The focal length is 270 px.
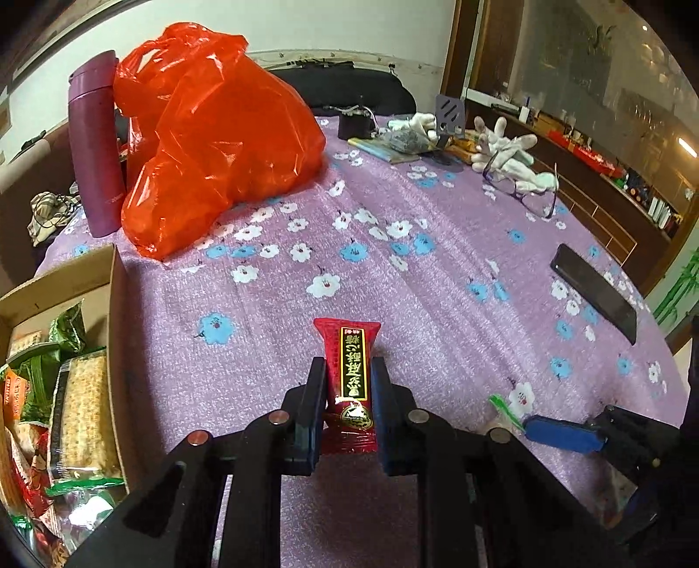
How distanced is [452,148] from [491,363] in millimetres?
434

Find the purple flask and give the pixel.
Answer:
(96,153)

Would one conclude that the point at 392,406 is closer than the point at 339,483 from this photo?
Yes

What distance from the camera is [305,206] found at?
26.3 cm

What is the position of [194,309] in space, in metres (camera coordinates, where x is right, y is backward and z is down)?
(-0.113, -0.174, 0.012)

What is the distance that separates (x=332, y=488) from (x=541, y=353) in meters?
0.184

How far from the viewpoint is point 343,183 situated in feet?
0.920

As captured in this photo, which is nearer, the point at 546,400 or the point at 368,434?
the point at 368,434

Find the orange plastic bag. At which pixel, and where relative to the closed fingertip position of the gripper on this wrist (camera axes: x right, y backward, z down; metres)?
[219, 144], offset (-0.116, -0.062, -0.168)

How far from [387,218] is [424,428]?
0.227m

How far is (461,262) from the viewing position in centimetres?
23.3

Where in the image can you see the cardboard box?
(115, 306)

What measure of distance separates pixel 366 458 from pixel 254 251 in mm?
180

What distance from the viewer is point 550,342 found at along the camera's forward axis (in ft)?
0.601

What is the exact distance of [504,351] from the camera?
6.82 inches

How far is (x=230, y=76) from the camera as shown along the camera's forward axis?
6.14 inches

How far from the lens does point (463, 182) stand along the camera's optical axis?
353mm

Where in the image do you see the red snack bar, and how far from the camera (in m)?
(350, 372), 0.112 m

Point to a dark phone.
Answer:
[594,297]

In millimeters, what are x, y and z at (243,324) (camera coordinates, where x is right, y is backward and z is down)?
(-72, -172, 21)

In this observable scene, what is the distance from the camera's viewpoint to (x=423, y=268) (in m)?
0.220
